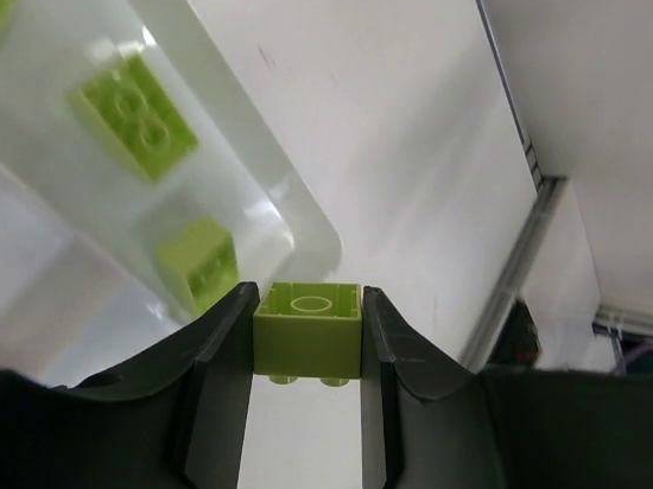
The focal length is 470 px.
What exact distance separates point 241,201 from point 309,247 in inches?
1.94

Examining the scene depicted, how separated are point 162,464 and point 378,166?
30.1 cm

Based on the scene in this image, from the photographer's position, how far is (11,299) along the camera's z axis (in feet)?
0.61

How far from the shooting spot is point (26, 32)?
0.18 metres

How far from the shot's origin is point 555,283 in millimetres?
607

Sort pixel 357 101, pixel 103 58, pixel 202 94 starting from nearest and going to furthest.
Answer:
pixel 103 58
pixel 202 94
pixel 357 101

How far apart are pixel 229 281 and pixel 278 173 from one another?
2.49 inches

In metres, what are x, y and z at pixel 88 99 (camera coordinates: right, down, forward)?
(-0.094, -0.058, 0.182)

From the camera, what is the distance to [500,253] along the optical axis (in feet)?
1.66

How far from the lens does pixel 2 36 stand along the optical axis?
0.581 ft

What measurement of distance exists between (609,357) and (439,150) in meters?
0.65

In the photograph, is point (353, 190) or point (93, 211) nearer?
point (93, 211)

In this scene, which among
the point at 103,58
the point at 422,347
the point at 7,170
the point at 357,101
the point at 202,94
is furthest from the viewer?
the point at 357,101

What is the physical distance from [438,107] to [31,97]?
0.30 m

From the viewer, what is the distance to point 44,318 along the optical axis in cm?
19.6

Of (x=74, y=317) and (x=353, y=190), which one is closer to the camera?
(x=74, y=317)

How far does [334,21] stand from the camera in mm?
299

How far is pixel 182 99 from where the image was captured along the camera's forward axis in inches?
9.09

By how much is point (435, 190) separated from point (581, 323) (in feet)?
1.48

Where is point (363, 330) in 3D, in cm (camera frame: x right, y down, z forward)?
(0.8, 1.9, 10.4)

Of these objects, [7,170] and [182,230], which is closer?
[7,170]

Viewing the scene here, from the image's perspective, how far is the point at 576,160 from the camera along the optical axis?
573 mm

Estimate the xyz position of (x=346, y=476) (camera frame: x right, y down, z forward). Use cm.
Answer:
(1.5, 18.0, 36.0)
